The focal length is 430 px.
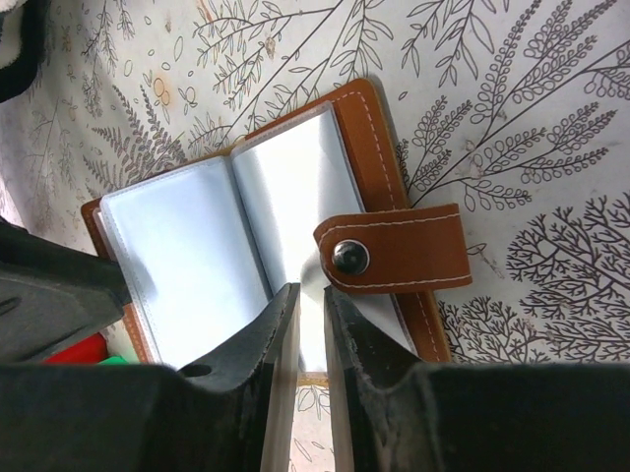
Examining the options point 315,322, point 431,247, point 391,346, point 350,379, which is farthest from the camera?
point 315,322

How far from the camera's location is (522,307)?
0.368ft

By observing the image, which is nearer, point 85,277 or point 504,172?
point 504,172

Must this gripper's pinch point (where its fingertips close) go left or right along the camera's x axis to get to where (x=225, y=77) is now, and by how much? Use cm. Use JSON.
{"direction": "left", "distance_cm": 3.3}

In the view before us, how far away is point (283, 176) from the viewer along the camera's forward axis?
14.0 cm

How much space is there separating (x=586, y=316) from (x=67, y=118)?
294 millimetres

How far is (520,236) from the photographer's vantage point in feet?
0.353

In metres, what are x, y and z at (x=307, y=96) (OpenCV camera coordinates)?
(-0.002, -0.045, 0.139)

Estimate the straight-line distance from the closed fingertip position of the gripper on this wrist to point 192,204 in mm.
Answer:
56

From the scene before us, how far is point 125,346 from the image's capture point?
1.045ft

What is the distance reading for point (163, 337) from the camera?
18.1cm

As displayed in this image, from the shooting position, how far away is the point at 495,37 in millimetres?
99

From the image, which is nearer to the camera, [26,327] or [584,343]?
[584,343]

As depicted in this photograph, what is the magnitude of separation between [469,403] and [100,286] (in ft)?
0.536

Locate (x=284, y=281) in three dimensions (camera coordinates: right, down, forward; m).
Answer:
(-0.011, 0.017, 0.158)

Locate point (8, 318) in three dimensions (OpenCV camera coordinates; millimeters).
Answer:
(-114, 30, 156)

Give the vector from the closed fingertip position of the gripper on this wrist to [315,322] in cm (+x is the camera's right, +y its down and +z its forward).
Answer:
(0.1, 1.2, 0.8)

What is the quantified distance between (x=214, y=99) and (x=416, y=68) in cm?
8.9

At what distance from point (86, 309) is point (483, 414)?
165 millimetres

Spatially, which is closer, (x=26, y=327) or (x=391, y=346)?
(x=391, y=346)

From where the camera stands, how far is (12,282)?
153 mm

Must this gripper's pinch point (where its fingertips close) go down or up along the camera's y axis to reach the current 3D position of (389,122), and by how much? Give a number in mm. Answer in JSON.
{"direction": "up", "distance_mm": 53}

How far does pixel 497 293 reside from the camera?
11.6 centimetres

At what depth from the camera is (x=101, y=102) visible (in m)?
0.233

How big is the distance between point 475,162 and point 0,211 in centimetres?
51.2

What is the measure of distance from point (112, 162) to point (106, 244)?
76 mm

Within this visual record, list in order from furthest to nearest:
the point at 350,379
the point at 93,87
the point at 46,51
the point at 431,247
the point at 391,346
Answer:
the point at 46,51
the point at 93,87
the point at 431,247
the point at 391,346
the point at 350,379
